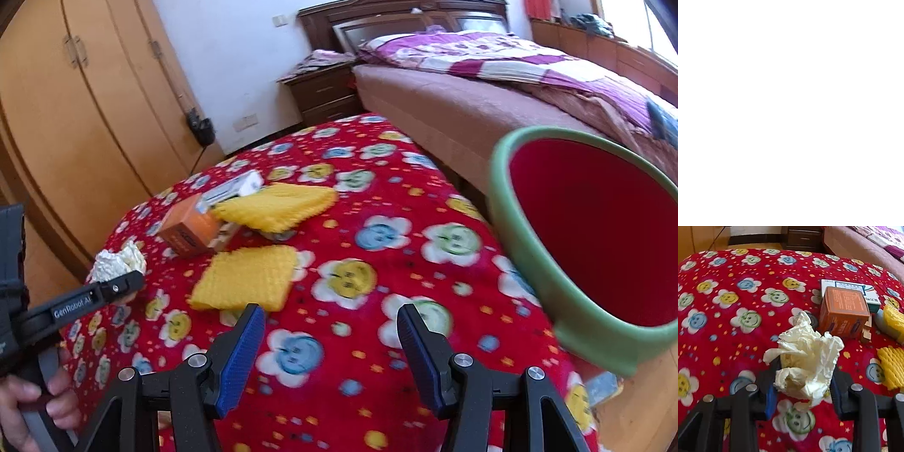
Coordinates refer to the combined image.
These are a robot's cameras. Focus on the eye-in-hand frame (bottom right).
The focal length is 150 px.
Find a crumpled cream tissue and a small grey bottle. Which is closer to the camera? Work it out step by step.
Crumpled cream tissue: at (808, 355), depth ~ 9.5 cm
Small grey bottle: at (889, 332), depth ~ 19.1 cm
Compare the depths: 9.5 < 19.1
Closer to the camera: crumpled cream tissue
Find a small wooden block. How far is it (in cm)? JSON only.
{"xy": [866, 333], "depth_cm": 18.3}
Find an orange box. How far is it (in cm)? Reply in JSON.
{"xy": [843, 312], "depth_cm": 15.3}
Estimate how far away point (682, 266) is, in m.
0.228
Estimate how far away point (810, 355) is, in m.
0.095
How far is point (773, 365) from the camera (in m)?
0.095
